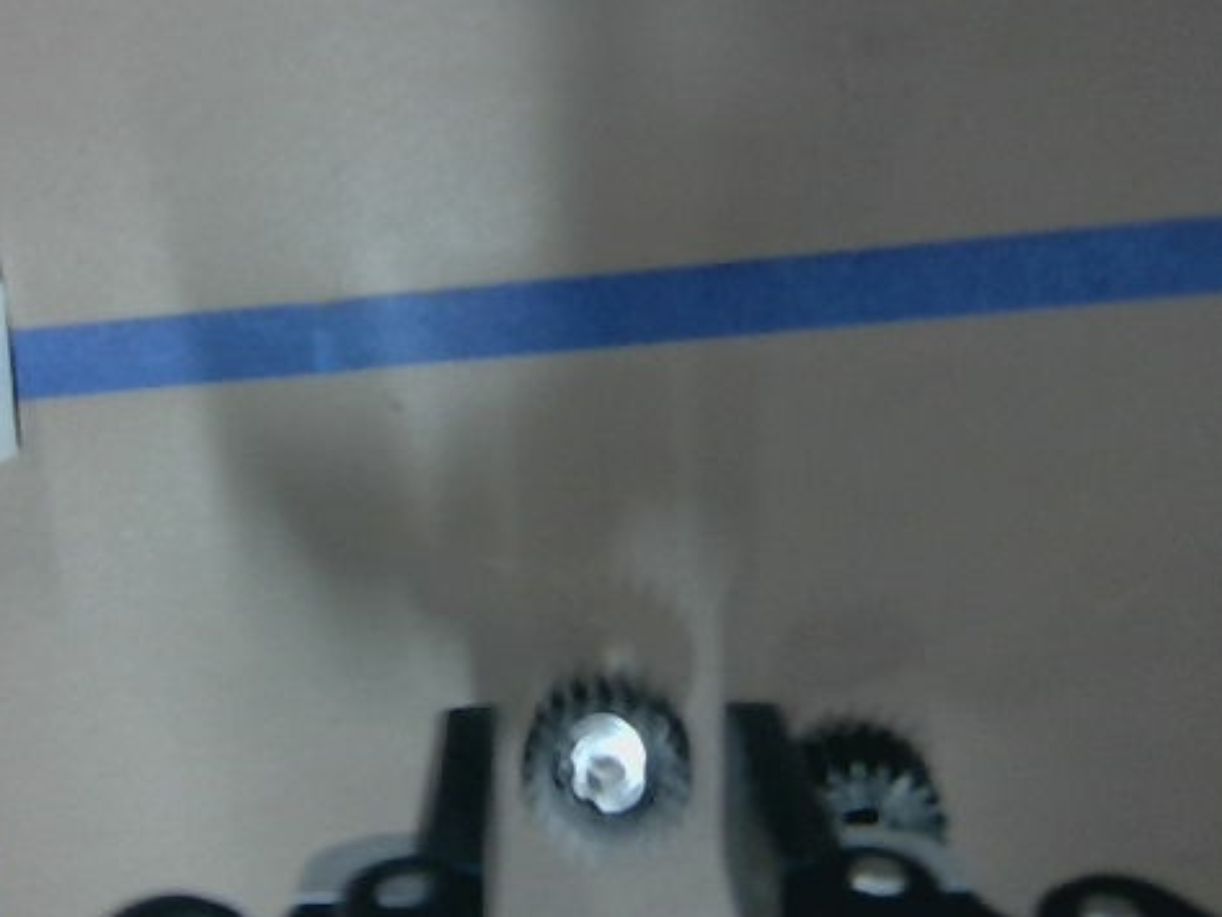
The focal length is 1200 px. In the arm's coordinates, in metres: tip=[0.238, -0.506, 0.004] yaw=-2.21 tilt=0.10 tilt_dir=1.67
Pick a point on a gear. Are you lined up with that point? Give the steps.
Gear: pixel (605, 752)
Going straight down, the gripper lands at: (611, 742)
Gap right in the image ≈ -0.001 m
Gap up in the image ≈ -0.001 m
Image right, in the arm's axes = (cos(yaw), sin(yaw)) = (cos(-2.21), sin(-2.21)) = (-0.597, -0.803)
Image up, in the arm's axes = (-sin(yaw), cos(yaw)) = (0.803, -0.597)
Move = gap right * image right + gap up * image up = -0.001 * (-0.597, -0.803) + (-0.001) * (0.803, -0.597) = (0.000, 0.001) m
Goal = tip + move = (0.238, -0.506) + (0.000, 0.001) = (0.238, -0.505) m
Length of the move = sqrt(0.000^2 + 0.001^2) = 0.001 m
Lined up (within 0.02 m)? 0.001 < 0.02, so yes
